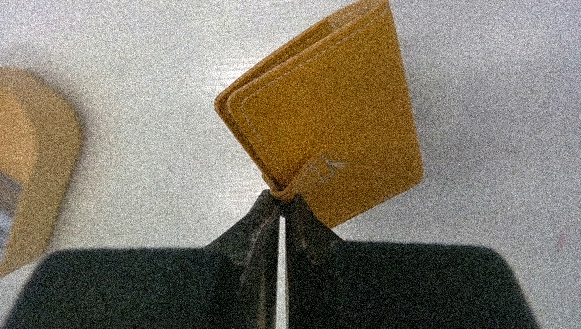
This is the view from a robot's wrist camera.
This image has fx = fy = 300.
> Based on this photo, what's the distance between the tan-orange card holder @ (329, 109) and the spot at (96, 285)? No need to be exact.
around 10 cm
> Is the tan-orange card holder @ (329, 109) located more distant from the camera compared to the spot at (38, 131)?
no
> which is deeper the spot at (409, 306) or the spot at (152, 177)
the spot at (152, 177)
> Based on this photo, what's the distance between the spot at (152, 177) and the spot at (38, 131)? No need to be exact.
around 8 cm
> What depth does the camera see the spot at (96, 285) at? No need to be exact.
around 3 cm
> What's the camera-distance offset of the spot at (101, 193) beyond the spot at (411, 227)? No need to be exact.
around 5 cm
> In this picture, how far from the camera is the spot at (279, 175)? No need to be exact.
around 13 cm
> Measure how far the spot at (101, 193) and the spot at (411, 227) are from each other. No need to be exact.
around 26 cm
